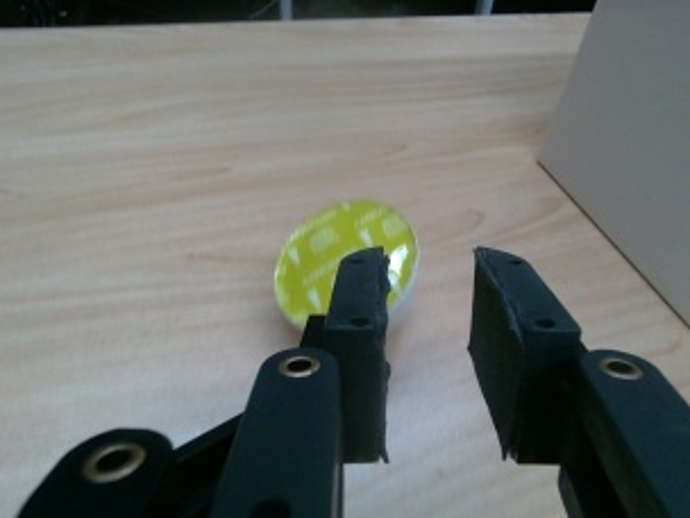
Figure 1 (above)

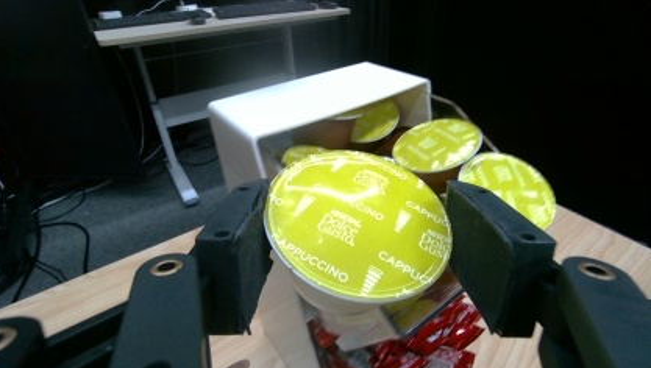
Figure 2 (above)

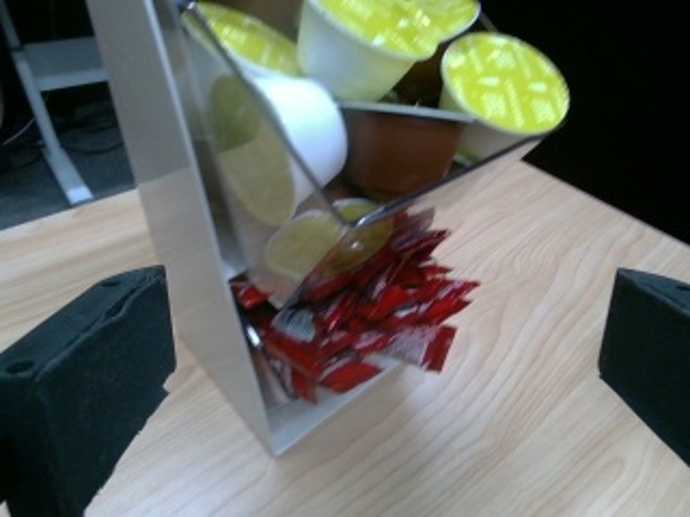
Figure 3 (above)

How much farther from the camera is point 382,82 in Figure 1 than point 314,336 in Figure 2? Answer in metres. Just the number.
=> 0.103
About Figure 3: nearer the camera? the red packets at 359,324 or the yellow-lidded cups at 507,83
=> yellow-lidded cups
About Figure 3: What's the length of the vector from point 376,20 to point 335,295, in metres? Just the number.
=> 0.120
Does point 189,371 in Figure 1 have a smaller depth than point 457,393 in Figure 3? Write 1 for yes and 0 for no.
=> 1
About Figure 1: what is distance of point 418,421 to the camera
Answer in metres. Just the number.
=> 0.169
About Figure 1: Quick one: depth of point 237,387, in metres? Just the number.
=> 0.175
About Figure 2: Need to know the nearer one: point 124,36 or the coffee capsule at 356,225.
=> coffee capsule at 356,225
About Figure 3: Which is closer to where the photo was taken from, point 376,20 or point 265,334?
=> point 376,20
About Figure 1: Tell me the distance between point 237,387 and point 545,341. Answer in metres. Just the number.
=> 0.127
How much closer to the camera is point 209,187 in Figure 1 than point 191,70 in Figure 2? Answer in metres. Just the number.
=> 1.442
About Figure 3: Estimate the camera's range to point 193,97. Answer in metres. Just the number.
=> 0.172
